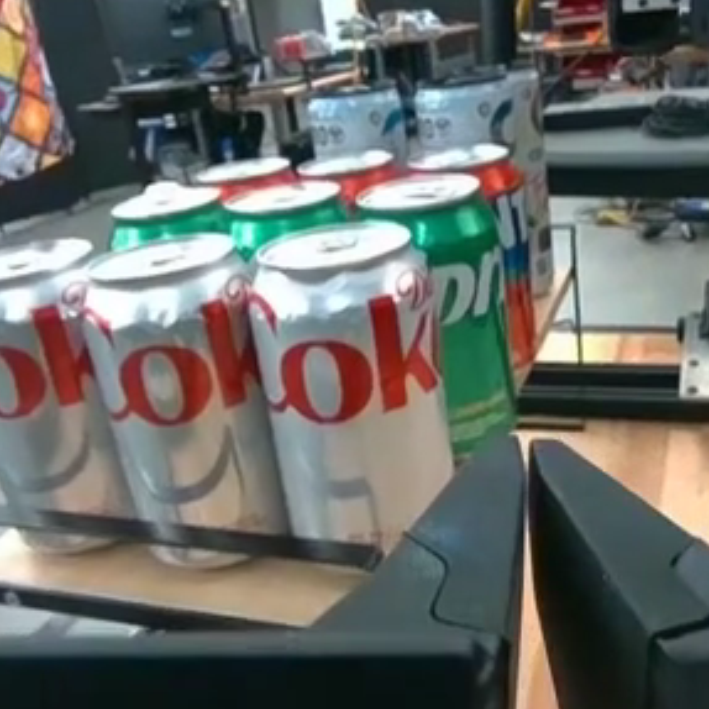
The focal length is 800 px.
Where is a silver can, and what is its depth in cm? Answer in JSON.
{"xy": [13, 290], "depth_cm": 29.7}
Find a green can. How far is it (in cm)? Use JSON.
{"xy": [436, 203], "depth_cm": 32.8}
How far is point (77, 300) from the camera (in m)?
0.30
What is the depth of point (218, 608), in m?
0.29
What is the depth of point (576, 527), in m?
0.08
